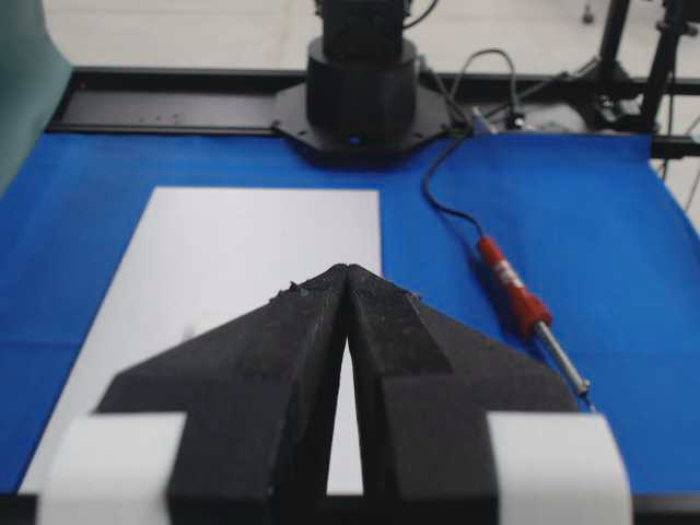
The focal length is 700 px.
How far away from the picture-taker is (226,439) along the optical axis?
0.07 meters

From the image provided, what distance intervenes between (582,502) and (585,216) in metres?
0.58

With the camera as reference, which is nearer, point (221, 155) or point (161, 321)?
point (161, 321)

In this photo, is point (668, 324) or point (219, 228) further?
point (219, 228)

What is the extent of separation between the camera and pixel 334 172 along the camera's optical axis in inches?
26.22

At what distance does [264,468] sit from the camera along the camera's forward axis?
65 mm

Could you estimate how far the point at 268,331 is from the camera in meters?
0.10

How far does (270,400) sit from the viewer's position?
7.3 centimetres

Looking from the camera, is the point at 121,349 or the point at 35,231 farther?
the point at 35,231

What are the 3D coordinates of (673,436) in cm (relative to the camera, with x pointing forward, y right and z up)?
(41.0, 19.9, -10.6)

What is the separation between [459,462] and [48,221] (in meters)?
0.59

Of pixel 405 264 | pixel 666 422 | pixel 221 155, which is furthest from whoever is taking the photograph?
pixel 221 155

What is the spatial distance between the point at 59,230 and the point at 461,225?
0.34 metres

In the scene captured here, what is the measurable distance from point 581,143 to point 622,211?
110 mm

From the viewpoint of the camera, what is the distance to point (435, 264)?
0.55 meters

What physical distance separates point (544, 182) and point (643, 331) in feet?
0.70

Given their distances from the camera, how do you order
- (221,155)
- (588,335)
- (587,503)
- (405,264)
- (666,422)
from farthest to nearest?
(221,155), (405,264), (588,335), (666,422), (587,503)

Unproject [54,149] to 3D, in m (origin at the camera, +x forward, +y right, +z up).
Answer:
(0.704, -0.287, 0.110)

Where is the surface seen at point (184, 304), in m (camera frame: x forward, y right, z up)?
(0.501, -0.110, -0.034)

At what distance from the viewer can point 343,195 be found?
63.0 centimetres

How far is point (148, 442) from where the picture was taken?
2.72 inches

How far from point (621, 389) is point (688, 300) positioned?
120 millimetres

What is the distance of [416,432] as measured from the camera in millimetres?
71
